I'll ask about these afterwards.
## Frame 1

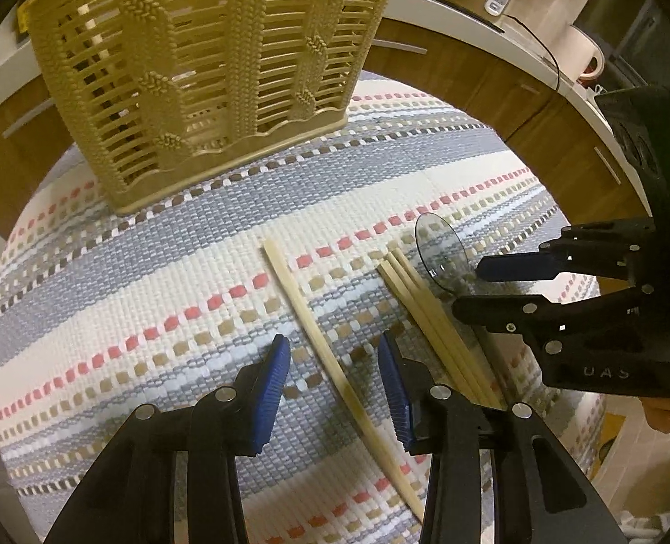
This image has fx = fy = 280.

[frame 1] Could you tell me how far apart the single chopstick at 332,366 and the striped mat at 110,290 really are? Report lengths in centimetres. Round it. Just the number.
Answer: 13
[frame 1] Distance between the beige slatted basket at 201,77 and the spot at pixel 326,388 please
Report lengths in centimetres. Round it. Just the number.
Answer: 16
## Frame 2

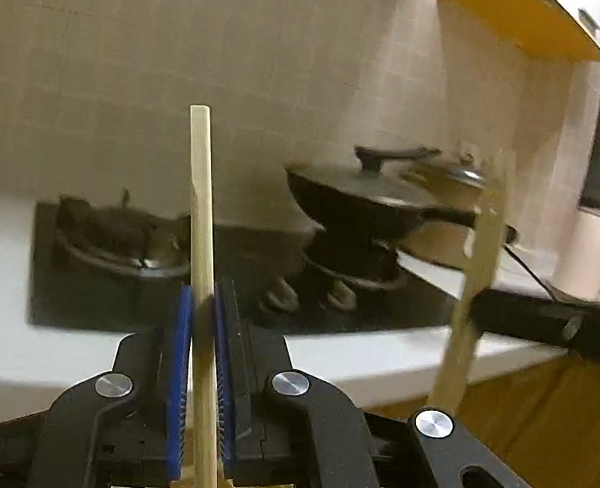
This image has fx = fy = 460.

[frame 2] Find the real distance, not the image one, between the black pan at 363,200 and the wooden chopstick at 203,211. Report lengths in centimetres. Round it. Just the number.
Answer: 59
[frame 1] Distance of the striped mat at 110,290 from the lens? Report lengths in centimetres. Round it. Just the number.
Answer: 11
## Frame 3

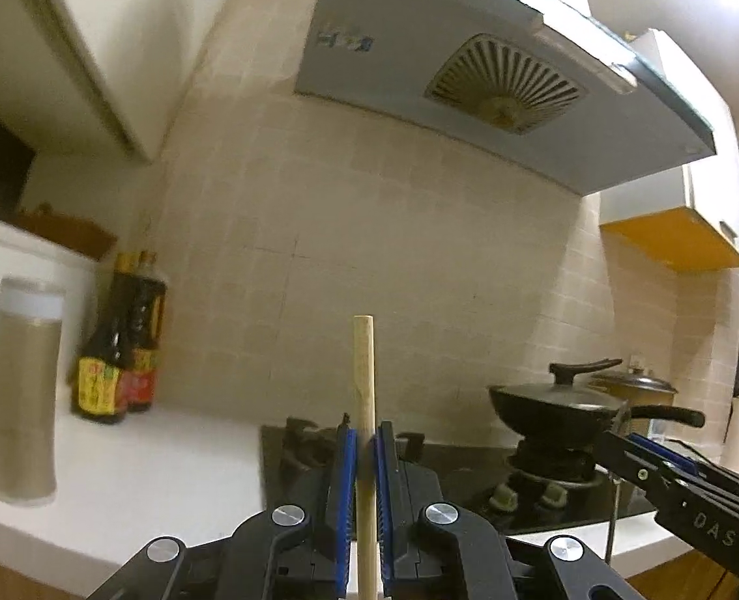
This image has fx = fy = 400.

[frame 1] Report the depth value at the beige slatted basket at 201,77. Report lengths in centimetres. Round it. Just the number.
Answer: 9
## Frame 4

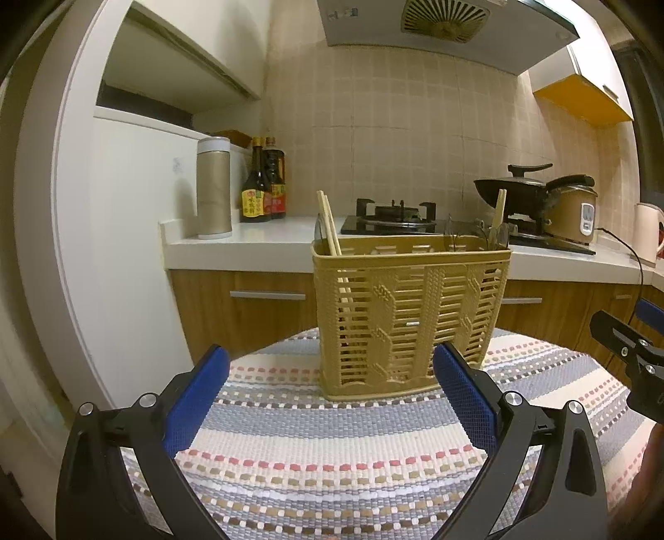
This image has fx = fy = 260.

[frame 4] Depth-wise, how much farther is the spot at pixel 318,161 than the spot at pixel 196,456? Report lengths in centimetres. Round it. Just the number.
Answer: 74
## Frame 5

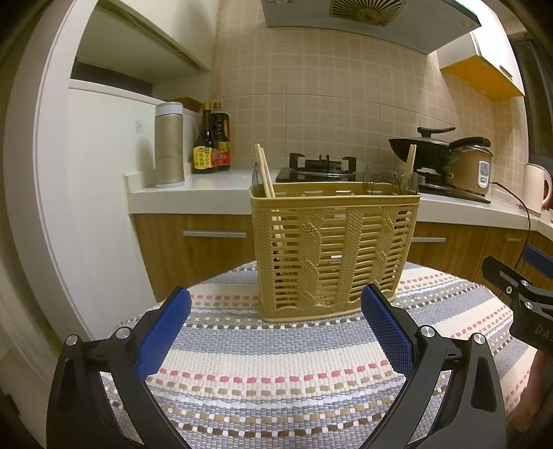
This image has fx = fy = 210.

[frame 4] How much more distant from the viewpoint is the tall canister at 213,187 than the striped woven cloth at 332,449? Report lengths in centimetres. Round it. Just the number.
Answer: 25
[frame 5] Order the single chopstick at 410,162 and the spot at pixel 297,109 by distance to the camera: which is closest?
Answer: single chopstick at 410,162
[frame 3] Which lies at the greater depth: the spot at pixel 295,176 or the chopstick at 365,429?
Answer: spot at pixel 295,176
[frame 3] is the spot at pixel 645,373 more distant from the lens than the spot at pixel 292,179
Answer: Yep.
